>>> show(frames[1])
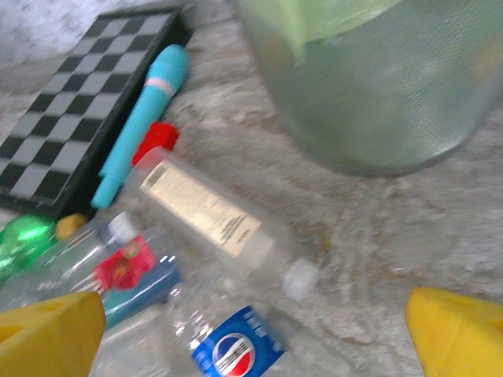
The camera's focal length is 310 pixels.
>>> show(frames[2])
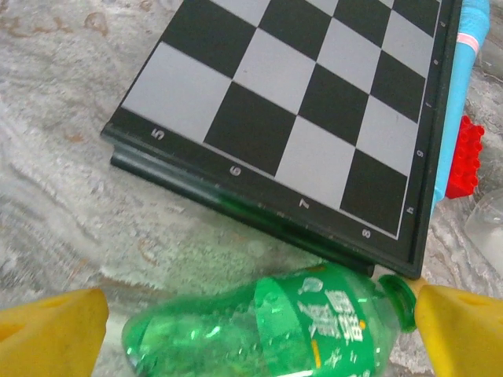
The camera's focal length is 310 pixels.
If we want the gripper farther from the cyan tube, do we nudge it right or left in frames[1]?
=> right
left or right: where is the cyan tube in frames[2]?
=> right
